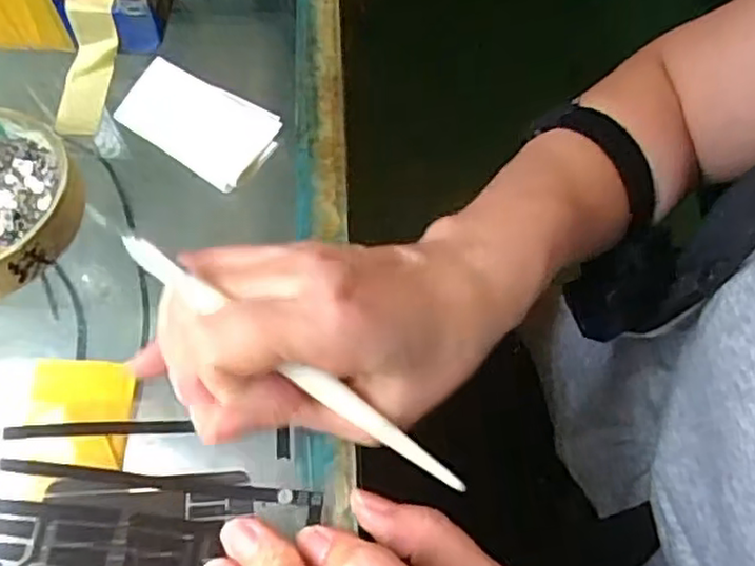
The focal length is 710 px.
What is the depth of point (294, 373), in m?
0.231
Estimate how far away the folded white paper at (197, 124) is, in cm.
31.9
